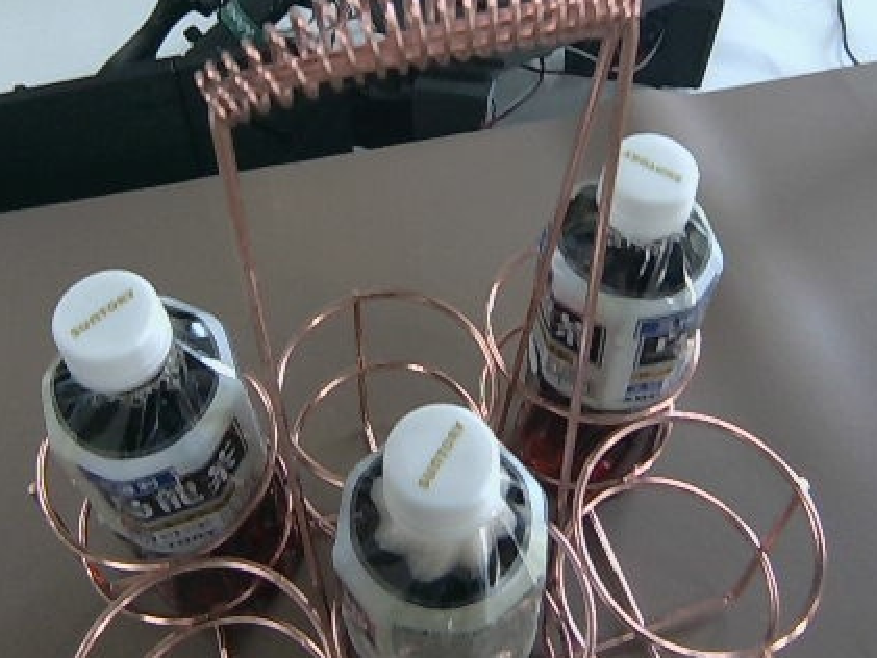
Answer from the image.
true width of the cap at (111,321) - 3 cm
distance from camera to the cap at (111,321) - 27 cm
